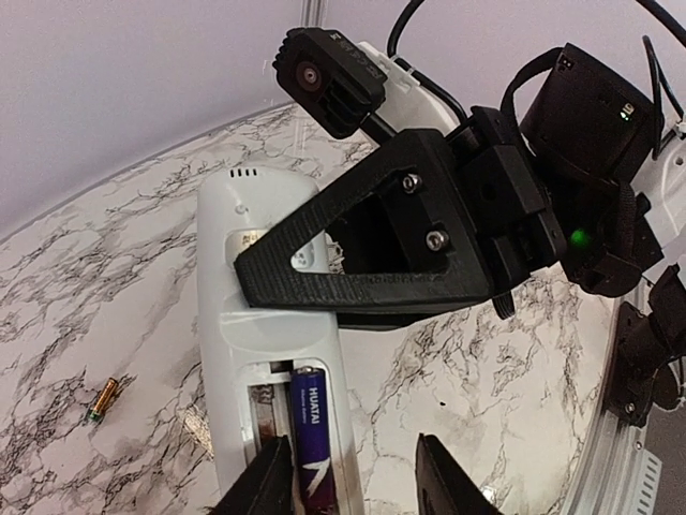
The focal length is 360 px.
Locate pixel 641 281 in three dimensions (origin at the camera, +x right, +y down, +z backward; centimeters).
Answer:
(50.9, 2.9, -48.9)

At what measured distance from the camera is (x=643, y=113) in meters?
0.12

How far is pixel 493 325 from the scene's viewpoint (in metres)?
0.38

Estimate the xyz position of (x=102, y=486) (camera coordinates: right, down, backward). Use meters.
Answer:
(-0.201, 0.180, -0.208)

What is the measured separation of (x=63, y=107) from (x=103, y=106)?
0.216 ft

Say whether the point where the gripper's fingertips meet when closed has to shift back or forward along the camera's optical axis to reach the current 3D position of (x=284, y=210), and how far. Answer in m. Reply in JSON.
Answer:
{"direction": "forward", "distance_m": 0.021}

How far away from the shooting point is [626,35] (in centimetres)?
33.5

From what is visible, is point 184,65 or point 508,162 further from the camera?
point 184,65

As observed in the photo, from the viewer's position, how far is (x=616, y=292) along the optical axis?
187 millimetres

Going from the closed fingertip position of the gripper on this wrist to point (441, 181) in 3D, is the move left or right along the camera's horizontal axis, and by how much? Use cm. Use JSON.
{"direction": "right", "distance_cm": 3.0}

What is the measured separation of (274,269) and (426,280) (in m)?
0.05

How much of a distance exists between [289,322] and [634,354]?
0.45 m

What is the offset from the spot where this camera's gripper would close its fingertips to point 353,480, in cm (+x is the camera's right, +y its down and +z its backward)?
(0.0, 1.3, -0.5)

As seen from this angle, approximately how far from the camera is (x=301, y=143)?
23.31 inches

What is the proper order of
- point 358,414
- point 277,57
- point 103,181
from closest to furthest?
1. point 277,57
2. point 358,414
3. point 103,181

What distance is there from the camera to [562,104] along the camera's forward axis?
0.14 meters

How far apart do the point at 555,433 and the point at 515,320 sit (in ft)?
0.47

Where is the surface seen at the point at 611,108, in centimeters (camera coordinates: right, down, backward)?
(12.1, -7.2, -12.7)

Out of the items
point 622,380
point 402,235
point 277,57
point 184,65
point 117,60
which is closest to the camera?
point 402,235

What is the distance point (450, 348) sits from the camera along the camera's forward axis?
0.35 meters

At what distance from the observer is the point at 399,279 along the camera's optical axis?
0.359ft

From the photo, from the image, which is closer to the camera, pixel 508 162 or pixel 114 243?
pixel 508 162

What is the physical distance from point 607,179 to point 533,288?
313mm

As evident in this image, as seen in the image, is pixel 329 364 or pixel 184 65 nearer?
pixel 329 364

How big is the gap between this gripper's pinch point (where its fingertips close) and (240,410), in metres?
0.03

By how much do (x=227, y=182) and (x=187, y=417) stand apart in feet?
0.79

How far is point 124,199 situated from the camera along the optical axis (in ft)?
1.44
